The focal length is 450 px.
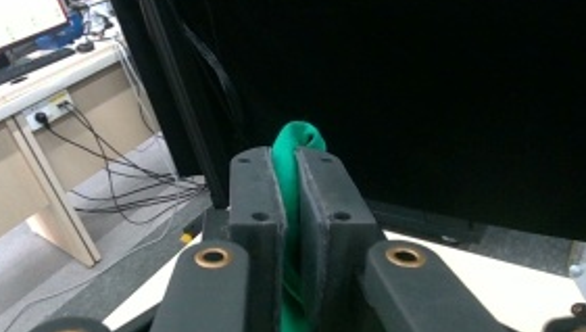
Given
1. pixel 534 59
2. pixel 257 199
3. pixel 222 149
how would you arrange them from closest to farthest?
pixel 257 199, pixel 534 59, pixel 222 149

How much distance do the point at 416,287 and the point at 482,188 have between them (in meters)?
1.154

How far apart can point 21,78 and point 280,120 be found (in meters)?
0.971

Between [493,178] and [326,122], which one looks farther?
[326,122]

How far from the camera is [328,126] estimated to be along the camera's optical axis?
129.7 cm

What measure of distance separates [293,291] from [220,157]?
60.04 inches

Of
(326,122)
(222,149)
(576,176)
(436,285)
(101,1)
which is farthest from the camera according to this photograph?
(101,1)

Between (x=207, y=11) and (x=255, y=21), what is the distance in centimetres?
17.4

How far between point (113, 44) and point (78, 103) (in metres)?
0.260

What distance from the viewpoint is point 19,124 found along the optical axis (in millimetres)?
1408

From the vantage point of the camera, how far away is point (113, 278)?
64.07 inches

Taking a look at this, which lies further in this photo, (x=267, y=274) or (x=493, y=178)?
(x=493, y=178)

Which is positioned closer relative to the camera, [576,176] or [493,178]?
[576,176]

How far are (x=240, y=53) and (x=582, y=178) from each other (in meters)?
0.897

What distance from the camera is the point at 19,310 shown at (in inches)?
63.45

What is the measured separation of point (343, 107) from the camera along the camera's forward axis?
1.229 m

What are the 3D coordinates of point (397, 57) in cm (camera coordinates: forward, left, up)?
(105.6, -23.5, 24.8)

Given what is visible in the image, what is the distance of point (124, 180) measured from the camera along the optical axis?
2.138 meters

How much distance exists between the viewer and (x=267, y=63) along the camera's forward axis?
1.288 meters

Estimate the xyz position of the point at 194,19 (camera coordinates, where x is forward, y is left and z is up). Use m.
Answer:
(1.341, 0.299, 0.444)

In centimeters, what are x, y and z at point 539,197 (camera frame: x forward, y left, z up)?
(107.0, -54.5, -6.9)

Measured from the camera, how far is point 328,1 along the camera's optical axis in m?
1.070

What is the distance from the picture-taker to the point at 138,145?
1795 mm
